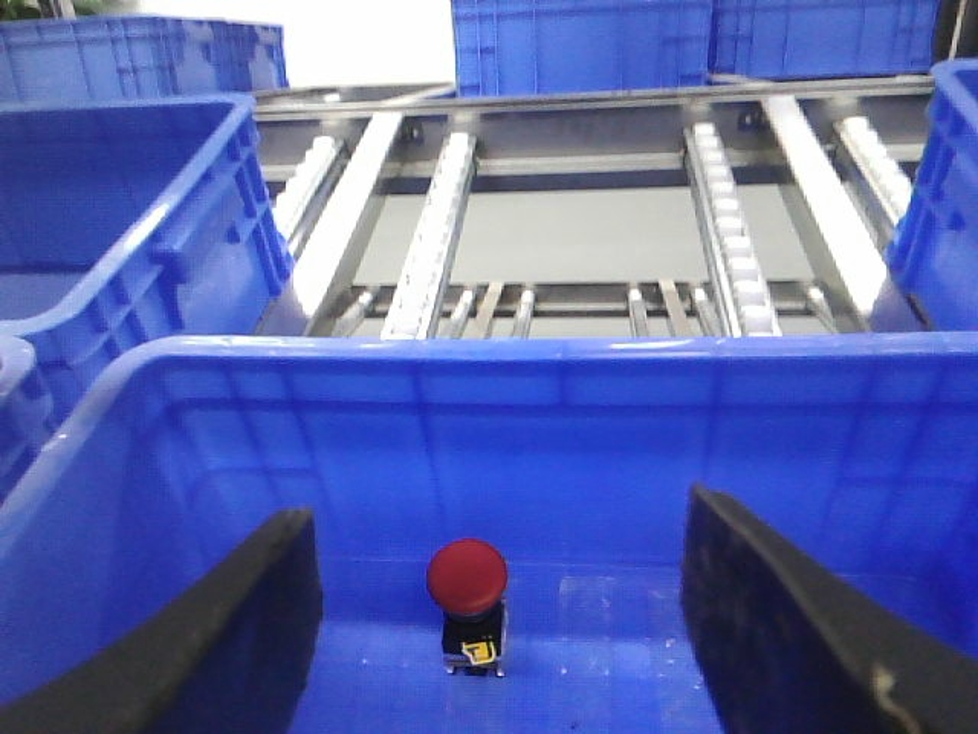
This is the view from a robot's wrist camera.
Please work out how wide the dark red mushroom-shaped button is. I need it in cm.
3.8 centimeters.
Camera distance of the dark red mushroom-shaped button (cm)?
35.7 centimeters.
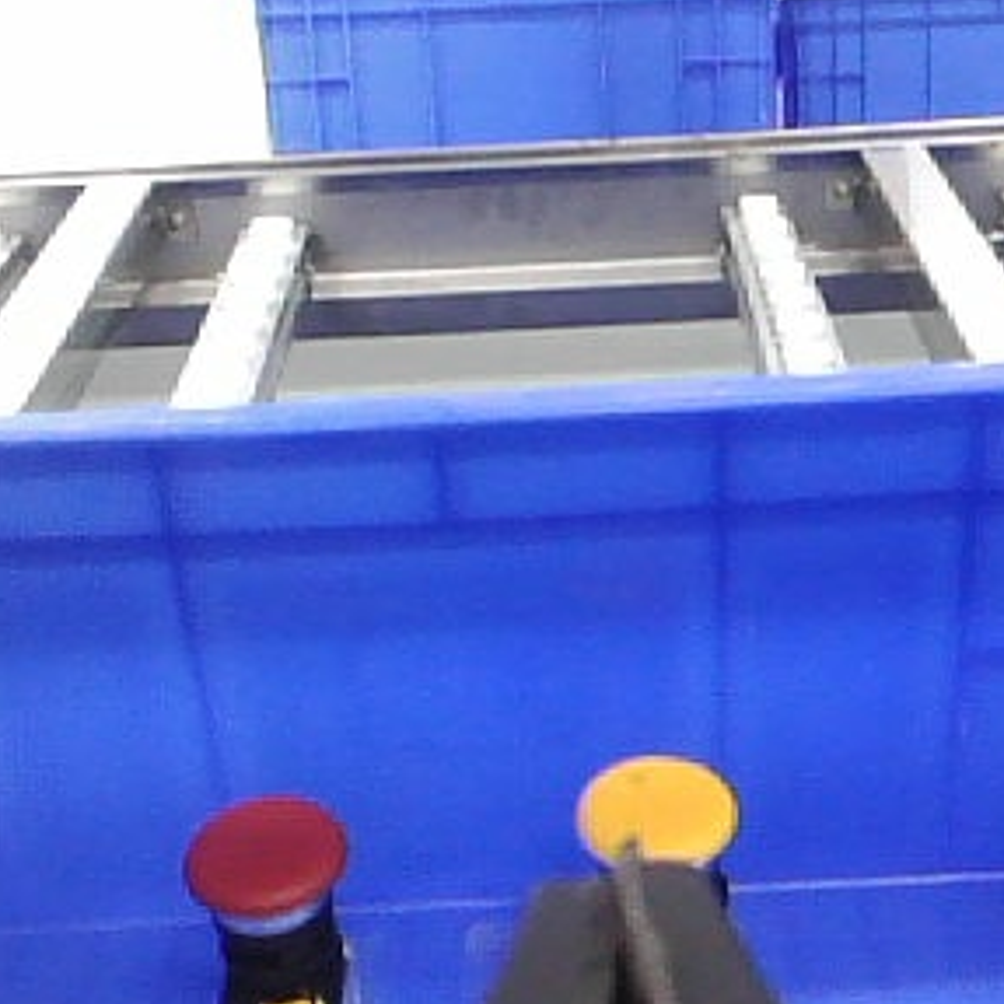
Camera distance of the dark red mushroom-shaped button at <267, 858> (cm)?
41.2 centimeters.
